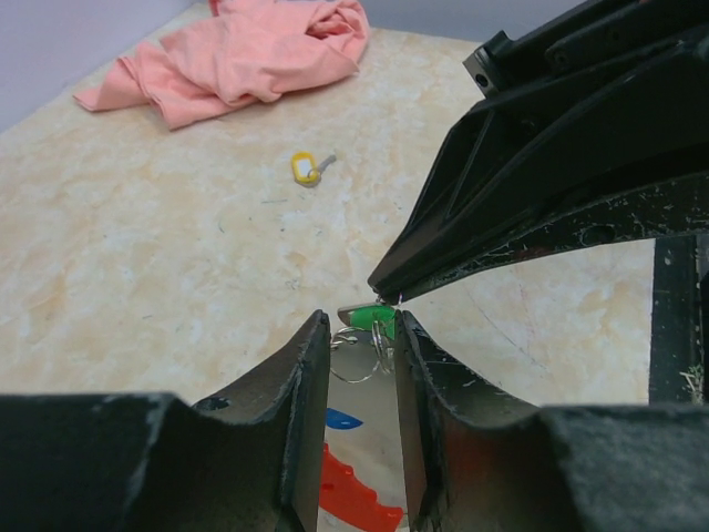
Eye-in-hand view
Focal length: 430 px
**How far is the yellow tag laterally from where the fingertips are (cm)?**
left 6.1 cm

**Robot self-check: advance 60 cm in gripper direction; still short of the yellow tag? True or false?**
false

